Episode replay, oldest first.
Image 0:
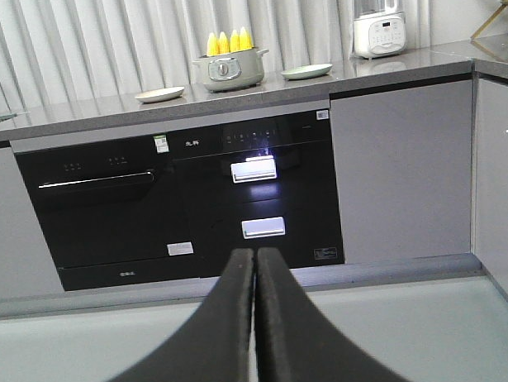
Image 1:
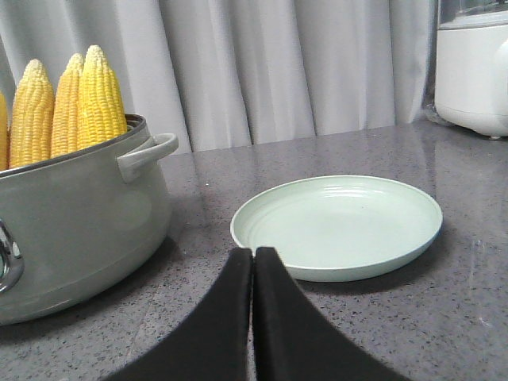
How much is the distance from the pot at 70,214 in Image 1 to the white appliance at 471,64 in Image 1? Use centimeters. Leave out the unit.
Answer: 57
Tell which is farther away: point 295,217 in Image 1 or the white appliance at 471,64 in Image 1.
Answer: white appliance at 471,64 in Image 1
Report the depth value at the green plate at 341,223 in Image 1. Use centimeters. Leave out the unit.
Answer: 41
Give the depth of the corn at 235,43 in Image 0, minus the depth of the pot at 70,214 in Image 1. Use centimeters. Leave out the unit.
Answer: 130
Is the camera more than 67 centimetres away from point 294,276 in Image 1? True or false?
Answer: False.
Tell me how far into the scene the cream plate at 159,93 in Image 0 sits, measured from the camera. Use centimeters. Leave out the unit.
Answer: 166
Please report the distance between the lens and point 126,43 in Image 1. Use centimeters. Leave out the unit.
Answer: 73
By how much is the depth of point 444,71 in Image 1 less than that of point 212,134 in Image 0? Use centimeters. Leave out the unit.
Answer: 80
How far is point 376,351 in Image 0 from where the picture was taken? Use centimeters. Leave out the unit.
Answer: 132
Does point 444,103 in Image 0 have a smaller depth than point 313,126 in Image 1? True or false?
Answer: False.
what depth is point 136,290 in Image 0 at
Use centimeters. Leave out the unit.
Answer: 176
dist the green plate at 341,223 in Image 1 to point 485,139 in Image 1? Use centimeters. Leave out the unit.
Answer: 35
